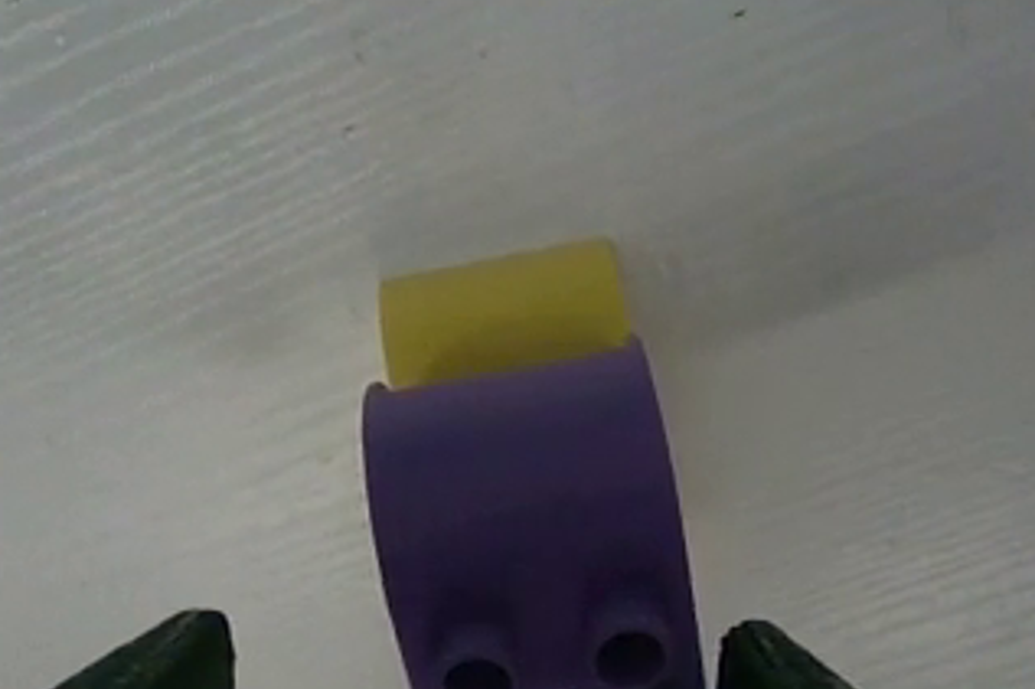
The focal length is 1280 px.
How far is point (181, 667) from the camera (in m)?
0.13
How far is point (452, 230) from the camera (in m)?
0.17
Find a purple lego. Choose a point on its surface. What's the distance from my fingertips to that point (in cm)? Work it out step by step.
Where the fingertips would meet: pixel (465, 641), depth ≈ 14.9 cm
Purple lego: pixel (520, 491), depth ≈ 13.2 cm
Ahead = object depth - fingertip depth = 13.2 - 14.9 = -1.7 cm
Right of the fingertips ≈ 0.6 cm
Down from the fingertips ≈ -1.7 cm
Distance = √(ahead² + right² + down²) = √((-1.7)² + 0.6² + (-1.7)²) = 2.5 cm
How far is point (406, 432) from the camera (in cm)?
13.7
